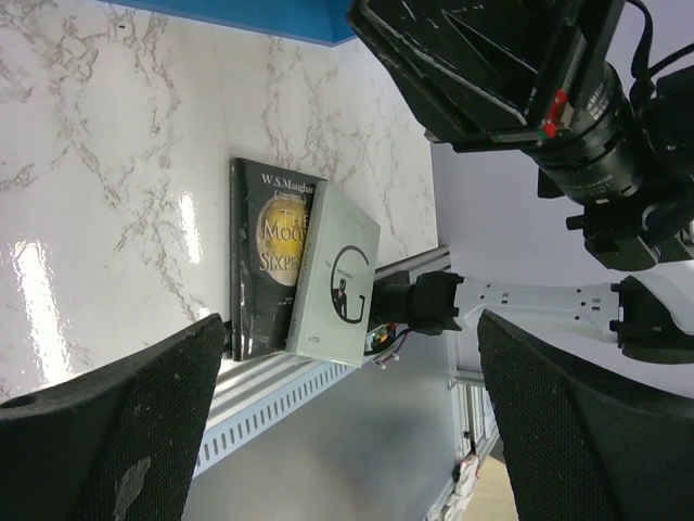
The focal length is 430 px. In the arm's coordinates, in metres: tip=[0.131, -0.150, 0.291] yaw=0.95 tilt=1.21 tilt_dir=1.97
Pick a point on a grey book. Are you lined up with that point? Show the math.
Grey book: at (341, 250)
Going straight down, the gripper lands at: (45, 298)
Gap right in the picture ≈ 0.320 m
Gap up in the picture ≈ 0.052 m
Picture right, in the arm's axes = (cos(yaw), sin(yaw)) = (cos(0.95), sin(0.95)) = (0.582, 0.813)
Picture up, in the arm's axes = (-sin(yaw), cos(yaw)) = (-0.813, 0.582)
Move = gap right × picture right + gap up × picture up = 0.320 × (0.582, 0.813) + 0.052 × (-0.813, 0.582) = (0.144, 0.290) m
New position = tip + move = (0.131, -0.150) + (0.144, 0.290) = (0.275, 0.140) m
Length of the move = √(0.144² + 0.290²) = 0.324 m
Lined up (within 0.02 m)? 0.324 ≥ 0.02, so no
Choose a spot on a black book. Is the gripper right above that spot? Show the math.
Black book: at (271, 195)
Going straight down, the gripper lands at: (45, 298)
Gap right in the picture ≈ 0.214 m
Gap up in the picture ≈ 0.109 m
Picture right, in the arm's axes = (cos(yaw), sin(yaw)) = (cos(0.95), sin(0.95)) = (0.582, 0.813)
Picture up, in the arm's axes = (-sin(yaw), cos(yaw)) = (-0.813, 0.582)
Move = gap right × picture right + gap up × picture up = 0.214 × (0.582, 0.813) + 0.109 × (-0.813, 0.582) = (0.036, 0.237) m
New position = tip + move = (0.131, -0.150) + (0.036, 0.237) = (0.167, 0.087) m
Length of the move = √(0.036² + 0.237²) = 0.240 m
Lined up (within 0.02 m)? 0.240 ≥ 0.02, so no
